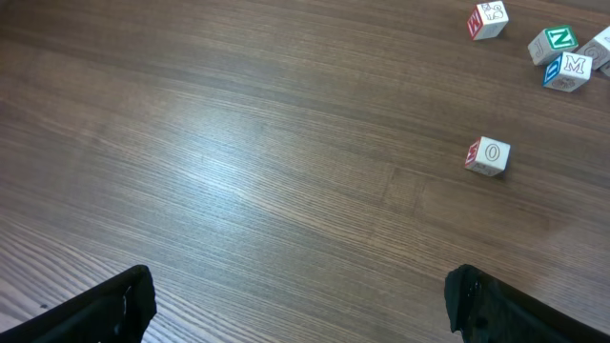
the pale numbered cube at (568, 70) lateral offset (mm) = right: 303
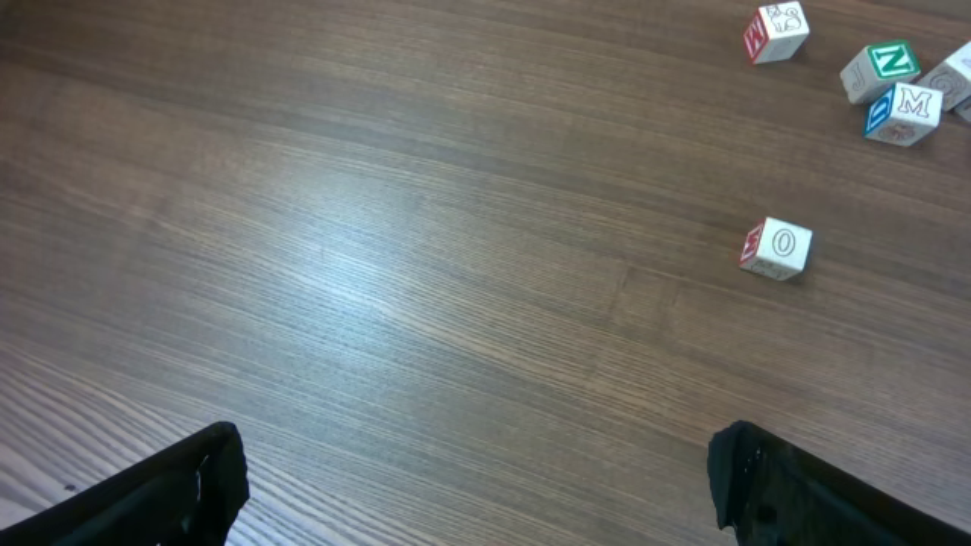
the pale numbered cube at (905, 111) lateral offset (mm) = right: 303
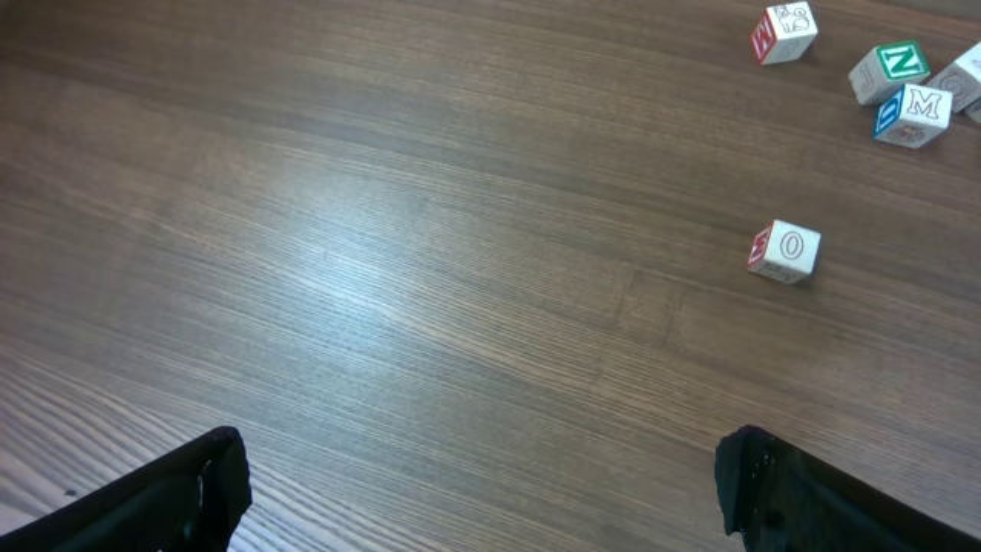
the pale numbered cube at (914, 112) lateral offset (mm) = right: 303
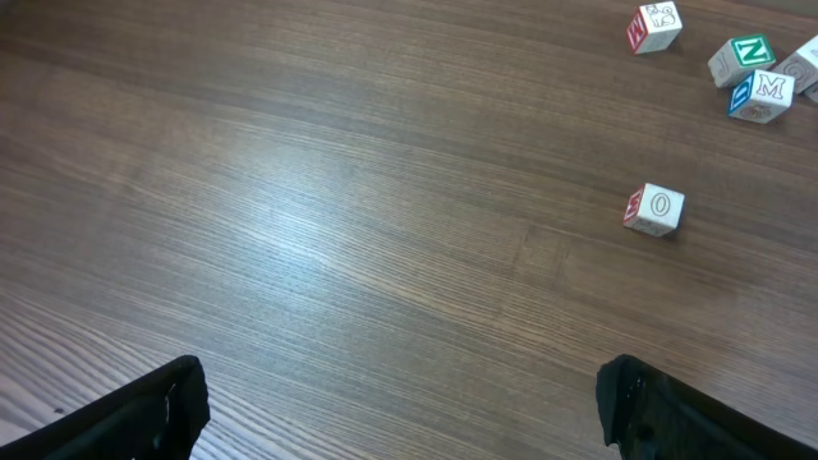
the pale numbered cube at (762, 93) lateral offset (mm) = right: 303
